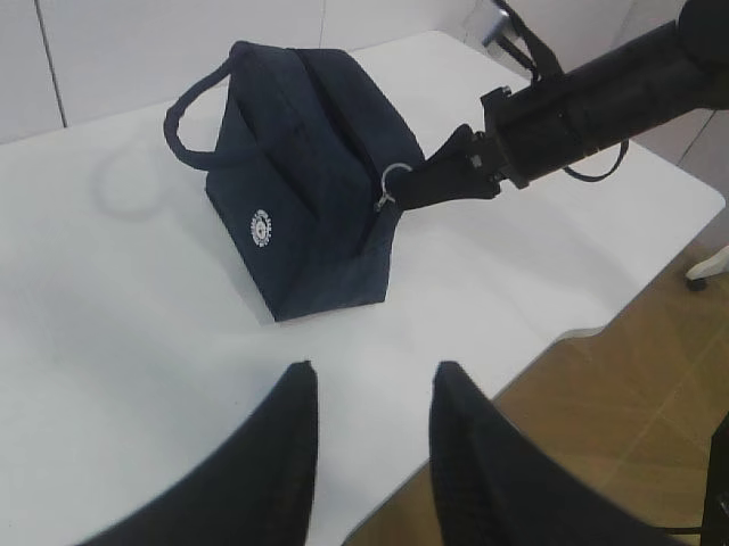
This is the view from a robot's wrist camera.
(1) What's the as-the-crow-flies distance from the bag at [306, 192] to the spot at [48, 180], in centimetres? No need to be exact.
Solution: 32cm
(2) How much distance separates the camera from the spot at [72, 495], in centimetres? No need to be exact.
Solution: 40cm
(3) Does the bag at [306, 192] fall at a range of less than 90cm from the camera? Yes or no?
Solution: yes
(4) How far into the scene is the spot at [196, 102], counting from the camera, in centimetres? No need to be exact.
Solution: 74cm
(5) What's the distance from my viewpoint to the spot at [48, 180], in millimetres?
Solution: 602mm
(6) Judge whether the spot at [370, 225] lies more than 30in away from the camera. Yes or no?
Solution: no
